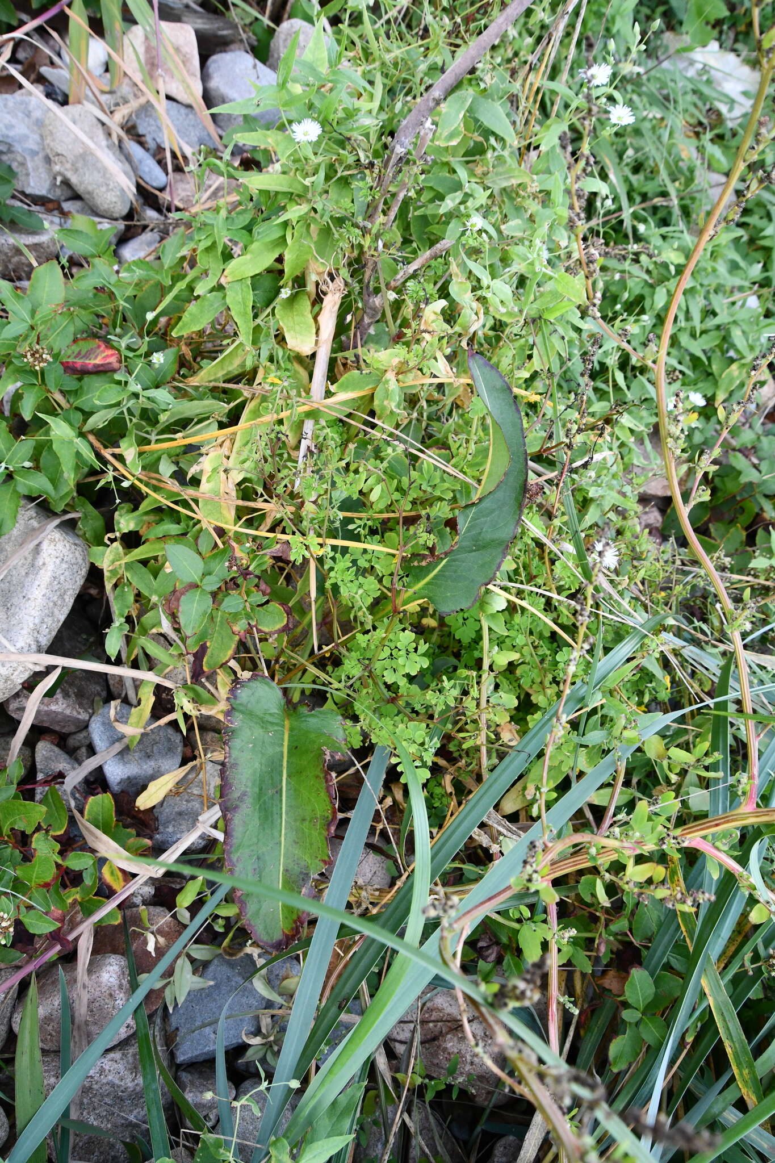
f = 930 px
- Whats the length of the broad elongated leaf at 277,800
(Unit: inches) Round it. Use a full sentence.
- In real life, the broad elongated leaf at 277,800 is about 6 inches long.
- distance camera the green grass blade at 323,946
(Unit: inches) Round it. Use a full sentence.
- The range from the camera to the green grass blade at 323,946 is 20 inches.
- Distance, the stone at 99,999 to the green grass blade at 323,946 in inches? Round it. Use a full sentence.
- In the real scene, the stone at 99,999 and the green grass blade at 323,946 are separated by 7 inches, point to point.
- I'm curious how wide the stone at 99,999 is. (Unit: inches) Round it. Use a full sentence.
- Edge to edge, the stone at 99,999 spans 3 inches.
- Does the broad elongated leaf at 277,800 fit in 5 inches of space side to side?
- yes
